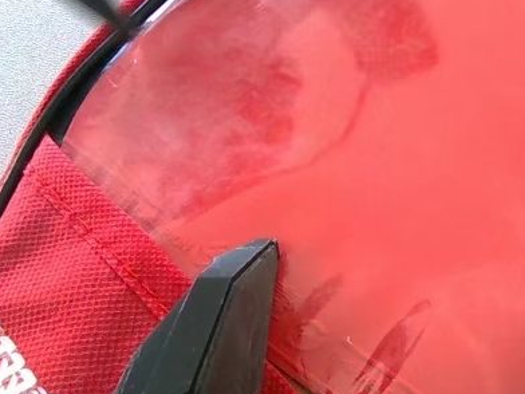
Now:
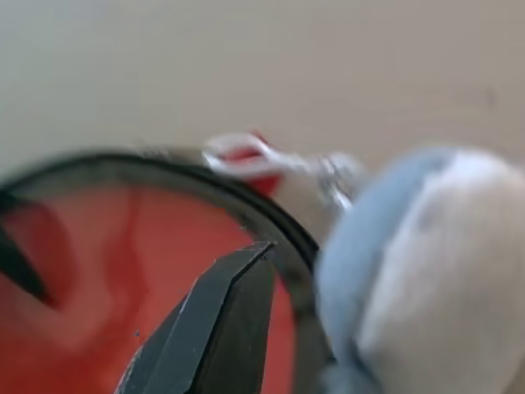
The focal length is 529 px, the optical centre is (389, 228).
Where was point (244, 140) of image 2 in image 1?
out of view
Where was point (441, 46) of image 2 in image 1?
out of view
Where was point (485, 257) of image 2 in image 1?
out of view
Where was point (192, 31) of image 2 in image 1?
out of view
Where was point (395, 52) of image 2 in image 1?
out of view
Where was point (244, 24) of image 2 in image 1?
out of view
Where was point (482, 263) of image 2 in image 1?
out of view
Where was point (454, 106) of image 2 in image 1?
out of view
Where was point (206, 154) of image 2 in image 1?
out of view
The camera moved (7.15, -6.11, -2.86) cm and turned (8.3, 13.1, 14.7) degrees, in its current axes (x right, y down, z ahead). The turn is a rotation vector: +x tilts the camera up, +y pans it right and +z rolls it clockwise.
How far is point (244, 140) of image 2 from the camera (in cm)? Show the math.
In image 1: out of view, so can't triangulate
Estimated depth: about 22.2 cm
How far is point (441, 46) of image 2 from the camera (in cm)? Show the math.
In image 1: out of view, so can't triangulate
Estimated depth: about 25.4 cm
